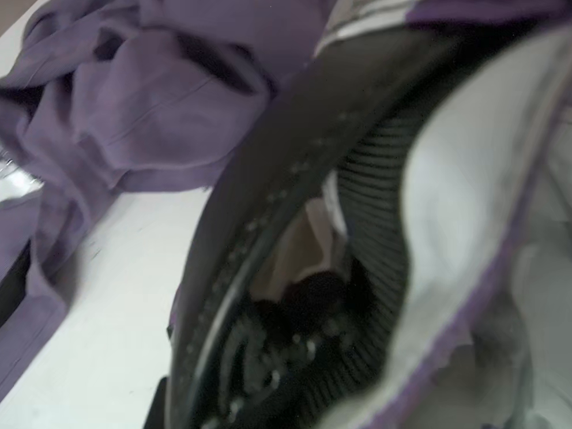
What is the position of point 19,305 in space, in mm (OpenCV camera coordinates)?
(-225, 73, 294)

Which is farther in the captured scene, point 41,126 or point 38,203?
point 38,203

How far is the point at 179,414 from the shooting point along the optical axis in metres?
0.062

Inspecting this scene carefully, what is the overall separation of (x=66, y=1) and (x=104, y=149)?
198 millimetres

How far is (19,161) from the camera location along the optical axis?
0.950 feet

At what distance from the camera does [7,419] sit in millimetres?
281

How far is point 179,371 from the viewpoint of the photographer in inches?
2.46

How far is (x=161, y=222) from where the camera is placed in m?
0.325

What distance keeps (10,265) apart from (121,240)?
0.316ft

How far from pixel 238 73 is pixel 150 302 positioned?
184 mm

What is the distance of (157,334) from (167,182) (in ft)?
0.386

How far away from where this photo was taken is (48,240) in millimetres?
279

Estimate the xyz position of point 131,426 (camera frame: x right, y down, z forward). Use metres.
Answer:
(-0.116, 0.147, 0.284)

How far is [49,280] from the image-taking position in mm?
301

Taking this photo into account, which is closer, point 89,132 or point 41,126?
point 89,132

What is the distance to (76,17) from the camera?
33.1cm

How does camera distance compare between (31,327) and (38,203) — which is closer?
(31,327)

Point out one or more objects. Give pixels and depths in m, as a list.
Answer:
- lilac trousers (184, 43): 0.280 m
